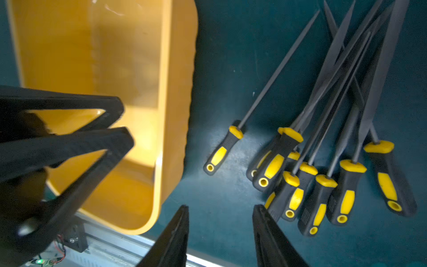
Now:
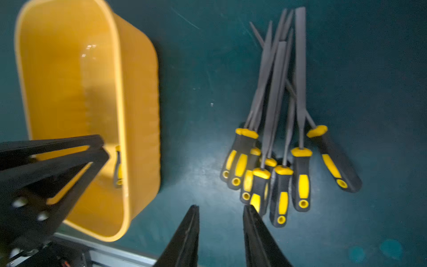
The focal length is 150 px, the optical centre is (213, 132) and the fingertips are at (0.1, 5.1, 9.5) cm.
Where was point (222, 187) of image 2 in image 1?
[246, 185]
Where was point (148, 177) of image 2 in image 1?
[175, 167]
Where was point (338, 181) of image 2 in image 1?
[390, 203]
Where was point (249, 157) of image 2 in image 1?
[285, 160]
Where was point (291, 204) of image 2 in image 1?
[326, 216]
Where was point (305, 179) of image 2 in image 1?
[352, 195]
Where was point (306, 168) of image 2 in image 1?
[355, 183]
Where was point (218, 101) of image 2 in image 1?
[261, 91]
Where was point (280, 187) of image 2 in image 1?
[320, 198]
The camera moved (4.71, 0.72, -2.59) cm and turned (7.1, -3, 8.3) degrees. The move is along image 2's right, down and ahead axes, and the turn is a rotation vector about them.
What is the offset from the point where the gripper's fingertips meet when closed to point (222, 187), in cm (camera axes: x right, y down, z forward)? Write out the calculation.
In image 1: (246, 185)
Lens distortion: small
With the camera's turn undone = (246, 185) rotated by (-7.1, 3, -8.3) degrees = (266, 201)
Disparity in x = 266 - 222 = 44 px
Pixels from centre = 266 - 213 = 53 px
Depth = (focal length * move right - pixels from centre * move ahead) / disparity = (150 * 4.71 - 53 * (-2.59)) / 44 = (706.5 - (-137.27)) / 44 = 843.77 / 44 = 19.2 cm
Right of the camera ≈ 1.1 cm
Down from the camera ≈ 6.6 cm
Offset = (right, down, depth) - fingertips = (1.1, 6.6, 19.2) - (0.1, 5.1, 9.5) = (1.0, 1.5, 9.7) cm
Between the fingers? no
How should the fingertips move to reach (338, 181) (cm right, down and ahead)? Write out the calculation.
In image 1: (390, 203)
Lens distortion: small
With the camera's turn undone = (390, 203) rotated by (-7.1, 3, -8.3) degrees = (433, 202)
Disparity in x = 433 - 338 = 95 px
Pixels from centre = 433 - 213 = 220 px
Depth = (focal length * move right - pixels from centre * move ahead) / disparity = (150 * 4.71 - 220 * (-2.59)) / 95 = (706.5 - (-569.8)) / 95 = 1276.3 / 95 = 13.4 cm
Right of the camera ≈ 11.2 cm
Down from the camera ≈ 4.2 cm
Offset = (right, down, depth) - fingertips = (11.2, 4.2, 13.4) - (0.1, 5.1, 9.5) = (11.1, -0.9, 3.9) cm
Between the fingers? no
